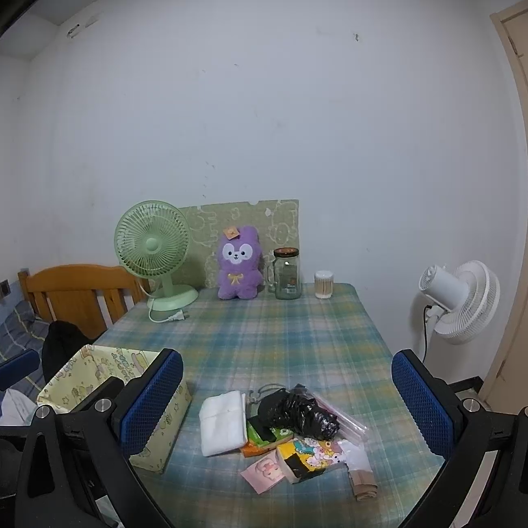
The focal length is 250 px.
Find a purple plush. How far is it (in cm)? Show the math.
Location: (239, 255)
Endpoints: (218, 263), (258, 261)
Span in pixels = √((258 - 218)² + (263 - 261)²) = 40 px
Physical span ≈ 12.3 cm
Depth = focal length × physical span / span in pixels = 250 × 12.3 / 40 = 76.9 cm
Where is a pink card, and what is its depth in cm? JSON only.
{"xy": [263, 473], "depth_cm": 23.3}
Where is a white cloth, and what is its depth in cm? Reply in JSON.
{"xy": [223, 418], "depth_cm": 28.5}
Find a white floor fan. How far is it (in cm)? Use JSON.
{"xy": [464, 295], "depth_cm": 63.9}
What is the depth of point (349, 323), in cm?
58.9
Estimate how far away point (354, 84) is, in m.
0.61
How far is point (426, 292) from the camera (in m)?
0.69
